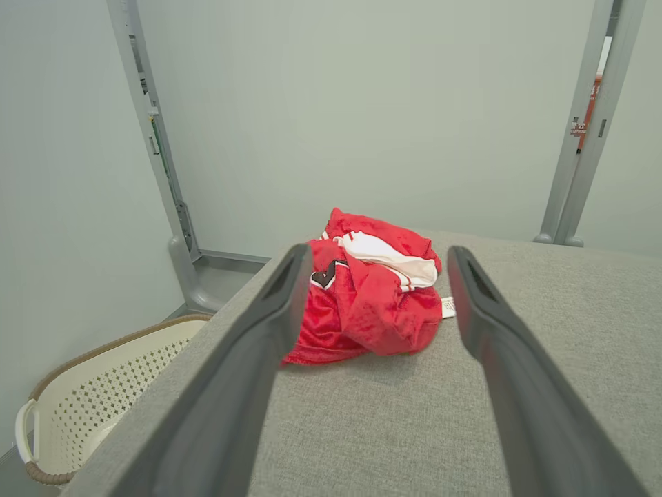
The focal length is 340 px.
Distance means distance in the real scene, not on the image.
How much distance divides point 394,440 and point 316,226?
71.0cm

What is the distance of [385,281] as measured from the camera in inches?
11.13

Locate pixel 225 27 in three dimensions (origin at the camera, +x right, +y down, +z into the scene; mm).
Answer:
(-230, -487, 738)

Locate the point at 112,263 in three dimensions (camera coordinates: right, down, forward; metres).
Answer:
(-0.398, 0.027, 0.653)

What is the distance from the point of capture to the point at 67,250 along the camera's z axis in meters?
0.57

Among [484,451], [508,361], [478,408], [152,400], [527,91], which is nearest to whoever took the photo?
[508,361]

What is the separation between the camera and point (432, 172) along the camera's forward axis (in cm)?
74.1

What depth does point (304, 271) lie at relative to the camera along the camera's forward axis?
0.307 ft

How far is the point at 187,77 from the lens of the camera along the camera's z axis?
2.703 ft

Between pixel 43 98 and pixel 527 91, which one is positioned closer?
pixel 43 98

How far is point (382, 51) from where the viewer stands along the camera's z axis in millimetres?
659

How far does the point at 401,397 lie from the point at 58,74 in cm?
64.8

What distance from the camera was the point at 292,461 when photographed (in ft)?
0.76

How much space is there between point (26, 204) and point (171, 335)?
0.33m

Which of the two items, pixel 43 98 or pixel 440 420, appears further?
pixel 43 98

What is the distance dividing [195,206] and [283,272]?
1000 mm

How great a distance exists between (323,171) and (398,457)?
0.69 meters

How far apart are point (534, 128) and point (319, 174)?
1.597ft

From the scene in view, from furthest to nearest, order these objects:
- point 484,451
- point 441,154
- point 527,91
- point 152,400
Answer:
point 441,154 > point 527,91 > point 152,400 > point 484,451

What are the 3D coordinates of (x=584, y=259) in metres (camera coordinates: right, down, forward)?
(0.331, 0.014, 0.402)

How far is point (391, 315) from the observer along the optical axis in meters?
0.25

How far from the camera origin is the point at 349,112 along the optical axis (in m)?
0.74

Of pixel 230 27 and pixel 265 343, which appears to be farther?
pixel 230 27
